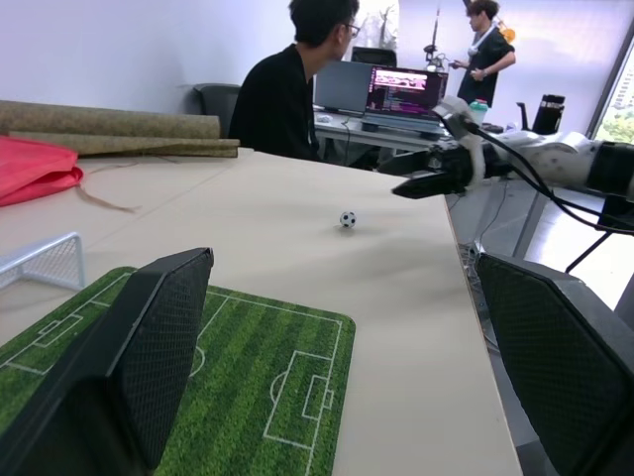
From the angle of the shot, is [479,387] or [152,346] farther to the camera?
[479,387]

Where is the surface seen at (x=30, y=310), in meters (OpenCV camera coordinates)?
(-0.219, 0.055, 0.296)

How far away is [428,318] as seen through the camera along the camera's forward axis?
1.149 ft

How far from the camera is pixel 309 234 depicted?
0.487 metres

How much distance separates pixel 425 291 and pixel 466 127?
184mm

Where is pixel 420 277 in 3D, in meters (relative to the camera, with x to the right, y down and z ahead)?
(0.110, 0.040, 0.417)

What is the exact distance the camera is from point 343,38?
1224 millimetres

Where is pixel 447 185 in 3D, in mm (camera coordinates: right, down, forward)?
(154, -64, 463)

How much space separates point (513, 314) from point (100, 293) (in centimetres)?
32.7

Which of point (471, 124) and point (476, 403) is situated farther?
point (471, 124)

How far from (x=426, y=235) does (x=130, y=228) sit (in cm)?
36.4

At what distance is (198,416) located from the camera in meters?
0.230

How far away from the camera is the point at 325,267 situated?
41.7 centimetres

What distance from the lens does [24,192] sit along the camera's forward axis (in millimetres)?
475

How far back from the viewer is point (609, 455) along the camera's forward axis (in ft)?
0.197

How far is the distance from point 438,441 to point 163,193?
0.477 metres

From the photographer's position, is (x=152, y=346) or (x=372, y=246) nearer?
(x=152, y=346)

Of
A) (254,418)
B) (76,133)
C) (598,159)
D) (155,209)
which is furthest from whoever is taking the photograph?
(76,133)

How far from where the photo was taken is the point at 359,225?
528 mm

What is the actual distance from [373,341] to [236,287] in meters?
0.134

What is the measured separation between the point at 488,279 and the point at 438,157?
396 mm

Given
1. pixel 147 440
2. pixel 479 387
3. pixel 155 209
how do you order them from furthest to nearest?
1. pixel 155 209
2. pixel 479 387
3. pixel 147 440

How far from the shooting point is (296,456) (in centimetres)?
21.4
